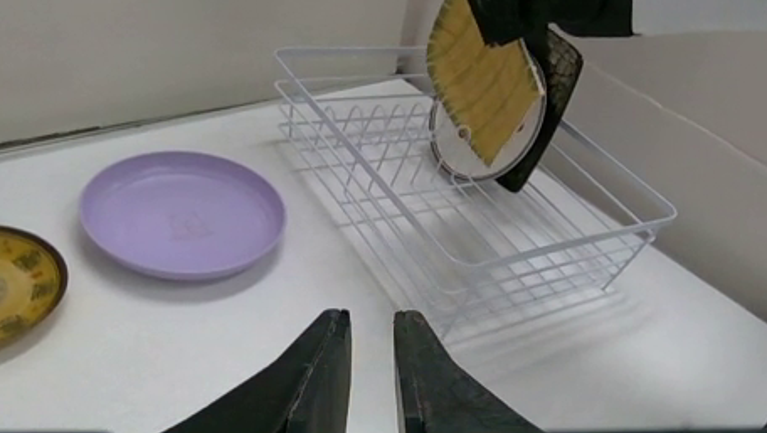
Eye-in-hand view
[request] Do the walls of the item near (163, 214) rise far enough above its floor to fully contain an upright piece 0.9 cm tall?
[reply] Yep
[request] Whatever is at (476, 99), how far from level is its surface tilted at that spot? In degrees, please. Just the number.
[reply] 80
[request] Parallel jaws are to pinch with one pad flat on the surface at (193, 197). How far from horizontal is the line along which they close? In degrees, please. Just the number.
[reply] 89
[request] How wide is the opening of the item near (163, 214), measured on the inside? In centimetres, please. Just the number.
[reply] 18.1
